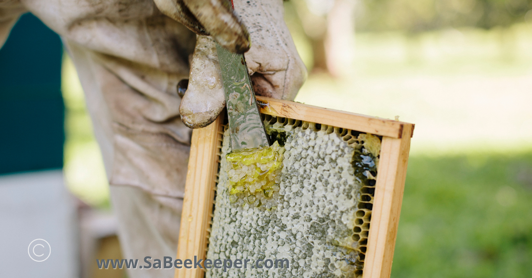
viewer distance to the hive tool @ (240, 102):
36.9 centimetres
